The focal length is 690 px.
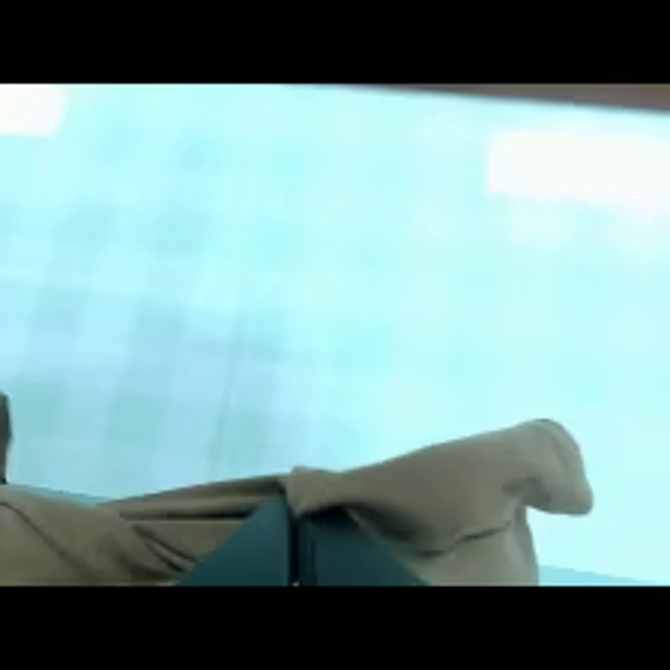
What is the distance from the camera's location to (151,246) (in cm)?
55.4

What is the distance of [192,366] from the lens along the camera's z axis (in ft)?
1.713

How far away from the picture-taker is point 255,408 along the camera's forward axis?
0.509 meters

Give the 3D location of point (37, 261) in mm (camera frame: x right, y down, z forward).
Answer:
(-205, -90, 556)

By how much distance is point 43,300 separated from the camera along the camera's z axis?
0.546 m

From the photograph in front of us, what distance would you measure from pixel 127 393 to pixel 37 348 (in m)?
0.083

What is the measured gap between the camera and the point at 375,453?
493 millimetres

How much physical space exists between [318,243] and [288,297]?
0.168ft

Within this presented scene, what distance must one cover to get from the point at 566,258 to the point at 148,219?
33.3 centimetres

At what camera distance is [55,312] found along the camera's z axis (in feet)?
1.779

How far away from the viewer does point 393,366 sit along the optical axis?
51.1 centimetres

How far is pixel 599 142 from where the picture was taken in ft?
1.814

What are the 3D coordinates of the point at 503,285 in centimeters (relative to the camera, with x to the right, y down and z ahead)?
(16.3, -6.6, 52.6)

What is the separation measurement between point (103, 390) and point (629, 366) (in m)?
0.390

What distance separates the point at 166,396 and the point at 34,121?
27.7cm

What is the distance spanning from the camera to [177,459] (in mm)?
501

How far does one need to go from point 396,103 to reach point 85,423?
36.4 cm

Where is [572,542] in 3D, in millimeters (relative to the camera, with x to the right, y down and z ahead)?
(190, 115, 463)
